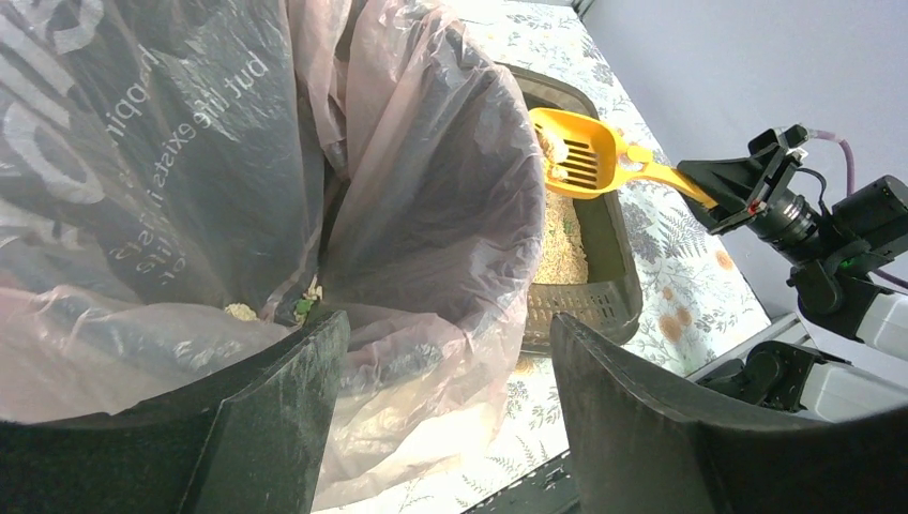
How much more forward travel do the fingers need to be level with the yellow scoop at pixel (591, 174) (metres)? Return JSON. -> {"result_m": 0.315}
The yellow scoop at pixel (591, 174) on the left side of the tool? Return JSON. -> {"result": false}
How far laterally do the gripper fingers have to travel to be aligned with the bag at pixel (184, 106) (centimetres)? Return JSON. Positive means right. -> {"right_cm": -14.9}
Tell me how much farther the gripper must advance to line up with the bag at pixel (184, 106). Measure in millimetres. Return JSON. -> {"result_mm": 147}
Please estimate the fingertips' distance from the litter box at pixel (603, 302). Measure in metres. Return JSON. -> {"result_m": 0.387}
